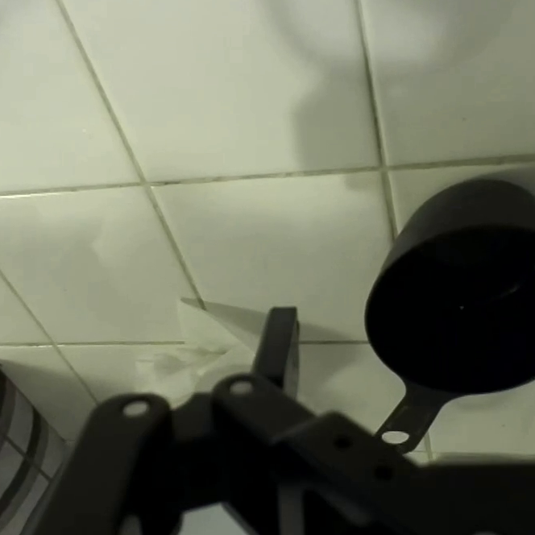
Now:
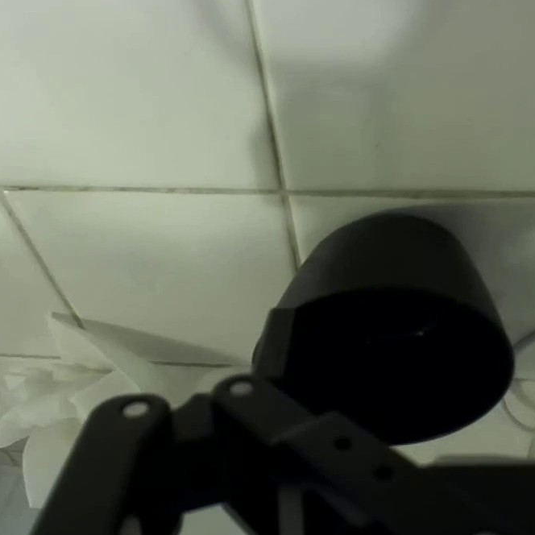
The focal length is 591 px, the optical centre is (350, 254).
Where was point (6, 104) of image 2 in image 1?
[161, 110]
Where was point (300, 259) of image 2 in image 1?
[397, 230]
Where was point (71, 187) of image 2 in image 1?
[206, 178]
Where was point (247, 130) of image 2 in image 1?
[351, 116]
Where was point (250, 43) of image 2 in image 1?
[359, 39]
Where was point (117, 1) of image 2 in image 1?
[255, 15]
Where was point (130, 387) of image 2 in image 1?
[250, 359]
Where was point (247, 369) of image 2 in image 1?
[348, 344]
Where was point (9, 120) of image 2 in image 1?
[162, 123]
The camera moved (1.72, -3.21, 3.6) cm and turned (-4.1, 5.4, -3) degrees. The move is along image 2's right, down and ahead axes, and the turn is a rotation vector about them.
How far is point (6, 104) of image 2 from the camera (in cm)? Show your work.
In image 1: (161, 110)
Lens distortion: small
Without the rotation = (161, 110) rotated by (4.1, -5.4, 3) degrees = (102, 46)
Parallax in x = 102 - 6 = 96 px
Pixels from centre = 102 - 350 = -248 px
Depth = (focal length × move right - pixels from centre × move ahead) / parallax = (591 × 1.72 - (-248) × 3.6) / 96 = (1016.52 - (-892.8)) / 96 = 1909.32 / 96 = 19.9 cm
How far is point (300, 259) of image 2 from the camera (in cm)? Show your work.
In image 1: (397, 230)
Lens distortion: small
Without the rotation = (397, 230) rotated by (4.1, -5.4, 3) degrees = (344, 189)
Parallax in y = 189 - 259 = -70 px
Pixels from centre = 189 - 254 = -65 px
Depth = (focal length × move down - pixels from centre × move ahead) / parallax = (591 × (-3.21) - (-65) × 3.6) / (-70) = (-1897.11 - (-234)) / (-70) = -1663.11 / (-70) = 23.8 cm
